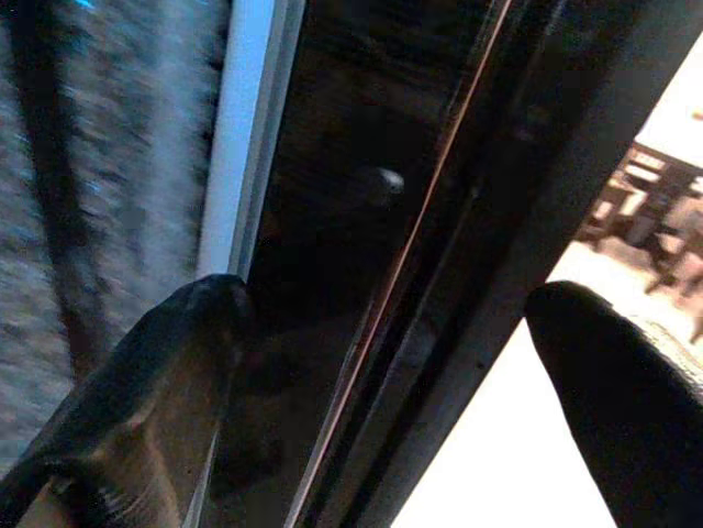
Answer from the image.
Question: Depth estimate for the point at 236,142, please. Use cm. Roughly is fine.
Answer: 9 cm.

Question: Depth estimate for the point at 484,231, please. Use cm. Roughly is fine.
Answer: 9 cm.

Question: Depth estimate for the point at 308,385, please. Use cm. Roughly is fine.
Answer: 11 cm.

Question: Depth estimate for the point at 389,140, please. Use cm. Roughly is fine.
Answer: 8 cm.

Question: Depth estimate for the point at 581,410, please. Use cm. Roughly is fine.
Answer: 8 cm.

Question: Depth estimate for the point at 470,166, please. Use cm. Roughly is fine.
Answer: 9 cm.

